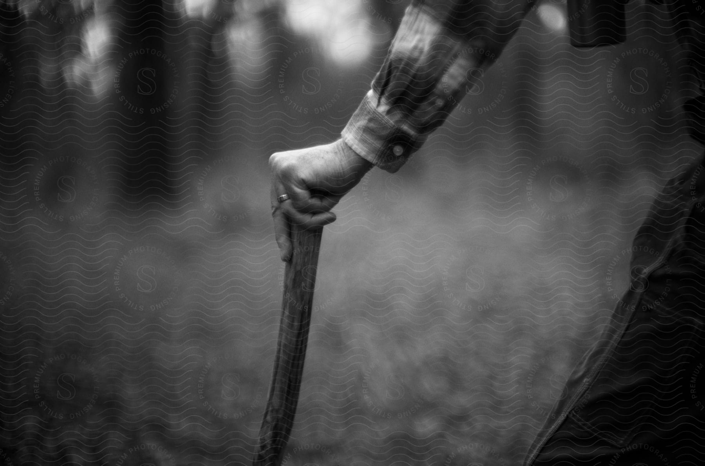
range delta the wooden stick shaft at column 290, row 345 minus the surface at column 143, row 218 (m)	-0.189
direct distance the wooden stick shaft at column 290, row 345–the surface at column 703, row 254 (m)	0.552
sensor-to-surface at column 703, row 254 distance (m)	1.019
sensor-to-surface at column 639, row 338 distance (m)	1.043
